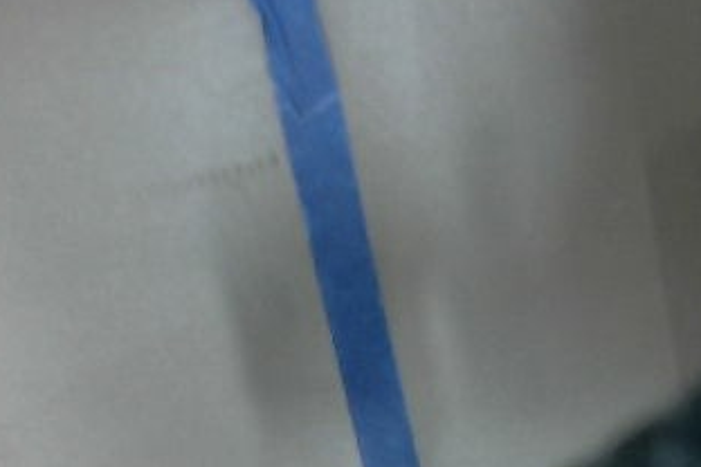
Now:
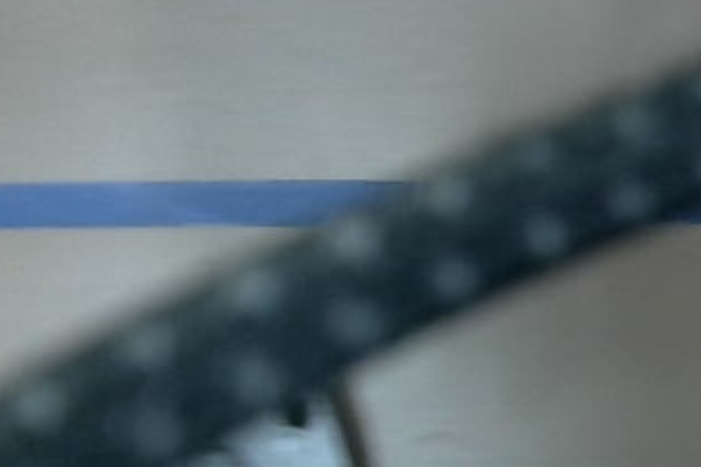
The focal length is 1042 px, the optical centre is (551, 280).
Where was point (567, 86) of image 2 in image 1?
out of view
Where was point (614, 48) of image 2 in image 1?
out of view
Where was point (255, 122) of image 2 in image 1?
out of view
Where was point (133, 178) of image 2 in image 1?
out of view
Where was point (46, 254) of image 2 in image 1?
out of view
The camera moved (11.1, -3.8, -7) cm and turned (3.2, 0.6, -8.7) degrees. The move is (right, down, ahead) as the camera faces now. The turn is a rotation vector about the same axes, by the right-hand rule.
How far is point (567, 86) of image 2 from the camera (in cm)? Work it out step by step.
Same point in image 1: out of view, so can't triangulate
Depth by eye ≈ 21.8 cm
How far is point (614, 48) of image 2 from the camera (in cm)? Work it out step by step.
Same point in image 1: out of view, so can't triangulate
Depth by eye ≈ 21.5 cm
